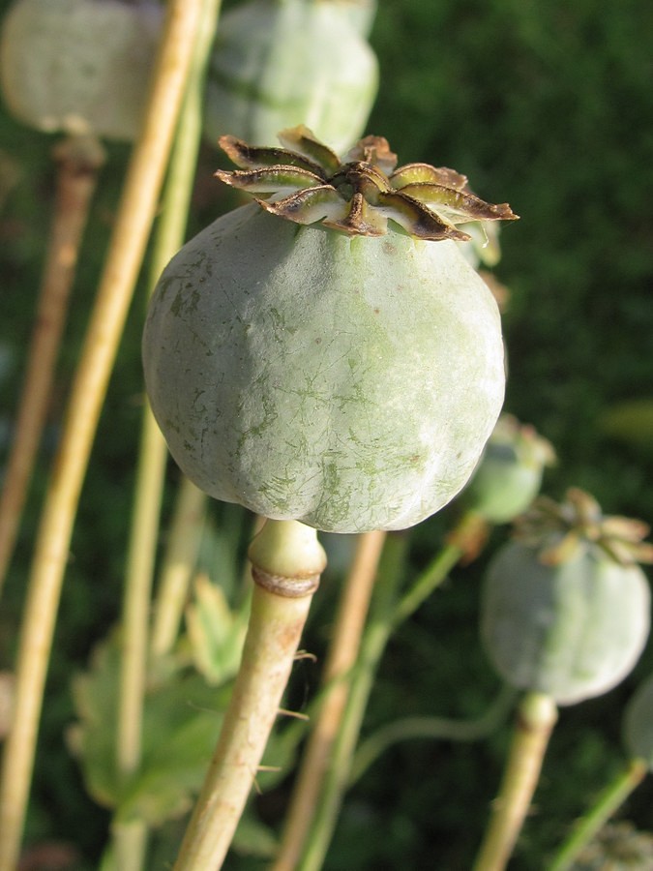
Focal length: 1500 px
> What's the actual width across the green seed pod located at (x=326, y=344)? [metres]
Close to 0.045 m.
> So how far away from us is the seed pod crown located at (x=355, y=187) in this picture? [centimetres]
It's 17.3 cm away.
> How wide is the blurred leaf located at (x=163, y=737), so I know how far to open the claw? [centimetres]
Maybe 3.6 cm.
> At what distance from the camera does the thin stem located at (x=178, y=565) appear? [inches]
12.9 in, roughly.
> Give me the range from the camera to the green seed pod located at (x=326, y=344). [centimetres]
The green seed pod located at (x=326, y=344) sits about 16.9 cm away.
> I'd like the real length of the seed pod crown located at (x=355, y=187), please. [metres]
around 0.035 m
